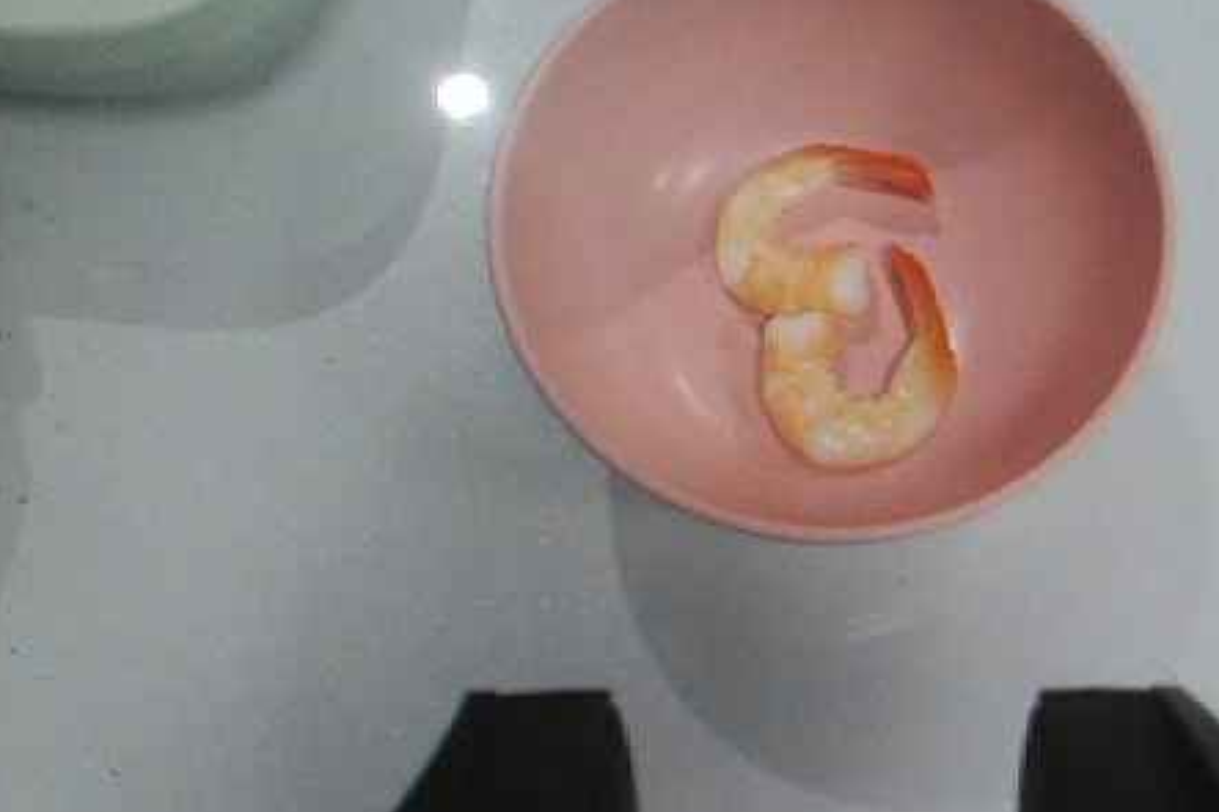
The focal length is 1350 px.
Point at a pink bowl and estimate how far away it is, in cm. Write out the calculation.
Location: (763, 39)
Opposite edges: (602, 456), (1057, 1)
Span in the image = √((1057 - 602)² + (456 - 1)²) = 643 px
Actual span ≈ 13.5 cm
Distance from the camera = focal length × actual span / span in the image = 1350 × 13.5 / 643 = 28.3 cm
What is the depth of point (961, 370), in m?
0.307
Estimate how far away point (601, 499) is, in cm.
31.1
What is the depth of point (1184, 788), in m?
0.097
